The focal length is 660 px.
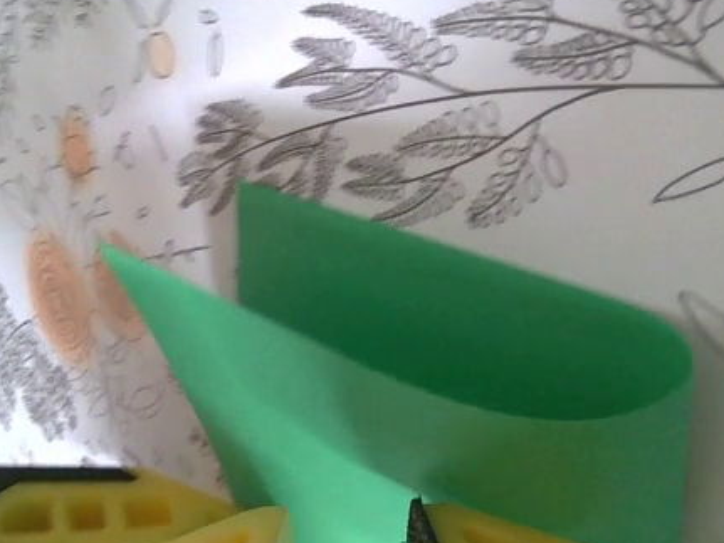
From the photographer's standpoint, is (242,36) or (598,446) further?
(242,36)

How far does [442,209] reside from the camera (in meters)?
0.10

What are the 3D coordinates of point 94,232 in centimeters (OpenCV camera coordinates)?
(-7.1, -1.0, 17.3)

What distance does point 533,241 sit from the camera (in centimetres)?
9.0

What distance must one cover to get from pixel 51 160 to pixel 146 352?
0.06 metres

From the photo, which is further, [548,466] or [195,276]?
[195,276]

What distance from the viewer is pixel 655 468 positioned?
8.1cm

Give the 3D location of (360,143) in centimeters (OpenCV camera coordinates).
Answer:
(0.0, -2.0, 10.6)

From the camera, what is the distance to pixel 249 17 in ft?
0.38

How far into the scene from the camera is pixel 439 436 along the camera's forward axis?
0.327ft

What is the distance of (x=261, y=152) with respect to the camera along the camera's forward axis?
0.400 feet

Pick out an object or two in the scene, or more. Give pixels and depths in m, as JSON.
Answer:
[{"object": "paper", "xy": [477, 335], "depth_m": 0.098}]

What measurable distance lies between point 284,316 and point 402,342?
0.095 ft

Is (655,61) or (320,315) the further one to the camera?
(320,315)

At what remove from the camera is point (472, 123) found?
9.2cm

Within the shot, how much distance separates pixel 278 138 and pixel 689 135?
2.70 inches

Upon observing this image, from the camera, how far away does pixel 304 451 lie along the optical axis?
0.13 metres
